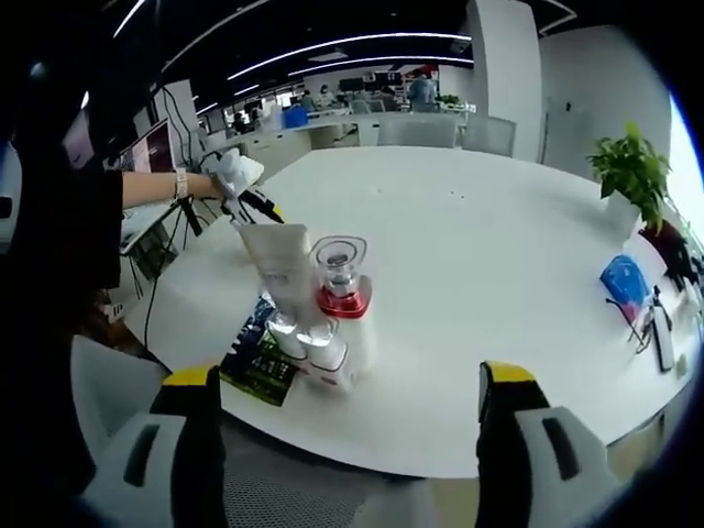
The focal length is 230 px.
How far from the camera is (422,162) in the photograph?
0.789 metres

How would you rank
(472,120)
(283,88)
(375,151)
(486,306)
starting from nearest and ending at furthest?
1. (486,306)
2. (375,151)
3. (472,120)
4. (283,88)

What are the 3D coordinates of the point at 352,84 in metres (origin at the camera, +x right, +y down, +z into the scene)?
(0.059, -3.968, 3.981)

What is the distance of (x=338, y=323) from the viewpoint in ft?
0.546

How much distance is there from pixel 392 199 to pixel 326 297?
44.7cm

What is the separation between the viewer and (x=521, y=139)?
1.743m

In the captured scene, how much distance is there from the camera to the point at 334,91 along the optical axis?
14.727 ft

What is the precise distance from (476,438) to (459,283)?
0.227 metres

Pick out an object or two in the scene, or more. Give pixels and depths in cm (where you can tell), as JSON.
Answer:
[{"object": "white tube", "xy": [277, 275], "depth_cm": 17.5}, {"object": "potted plant", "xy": [629, 163]}, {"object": "green packet", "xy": [255, 354], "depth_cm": 27.4}]

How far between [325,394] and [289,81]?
6.404 metres

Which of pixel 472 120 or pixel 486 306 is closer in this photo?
pixel 486 306

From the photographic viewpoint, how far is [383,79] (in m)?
3.532

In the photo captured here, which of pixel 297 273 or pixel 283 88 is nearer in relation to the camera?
pixel 297 273

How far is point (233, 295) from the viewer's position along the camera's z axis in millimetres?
372

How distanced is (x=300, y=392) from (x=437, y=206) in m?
0.479

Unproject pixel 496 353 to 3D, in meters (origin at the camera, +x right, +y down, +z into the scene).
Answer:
(0.181, 0.110, 0.229)

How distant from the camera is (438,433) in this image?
17.5cm

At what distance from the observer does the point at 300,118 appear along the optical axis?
8.076ft
